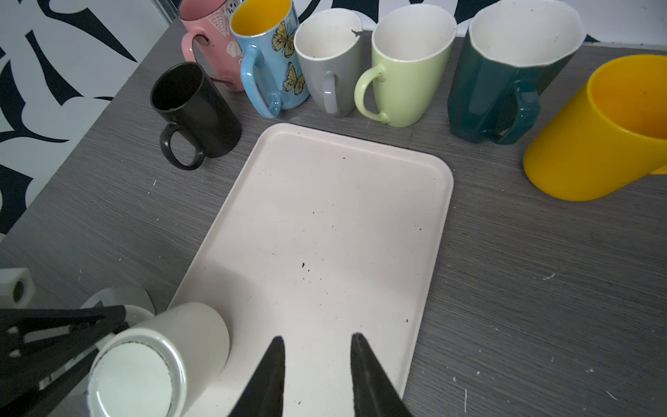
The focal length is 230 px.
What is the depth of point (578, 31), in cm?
18.7
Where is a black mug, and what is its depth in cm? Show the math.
Pixel: (188, 101)
Opposite edges: (160, 137), (221, 95)
Span in the image = √((221 − 160)² + (137 − 95)²) = 74 px
Actual span ≈ 9.5 cm
Depth = focal length × actual span / span in the image = 230 × 9.5 / 74 = 29.5 cm
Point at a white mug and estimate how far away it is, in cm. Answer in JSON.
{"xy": [154, 369], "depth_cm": 17.8}
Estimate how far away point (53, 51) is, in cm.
45.0
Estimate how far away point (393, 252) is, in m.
0.262
